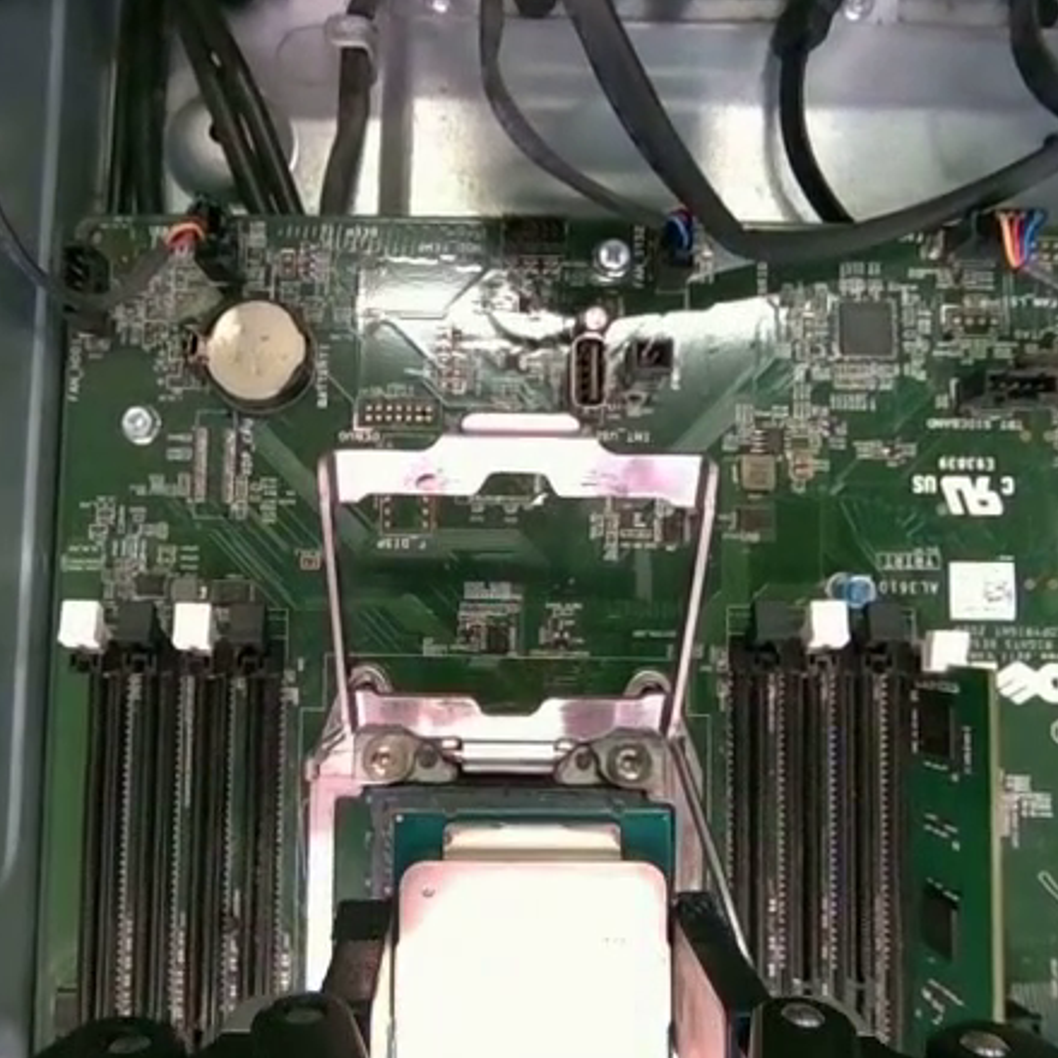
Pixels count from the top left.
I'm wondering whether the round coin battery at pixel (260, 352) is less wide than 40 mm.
Yes
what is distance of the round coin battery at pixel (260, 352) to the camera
Roughly 187 mm from the viewpoint.
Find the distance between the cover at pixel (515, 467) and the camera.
146 mm, roughly.
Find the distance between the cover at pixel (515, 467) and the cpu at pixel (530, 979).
Close to 79 mm.
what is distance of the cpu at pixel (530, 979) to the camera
About 147 mm.
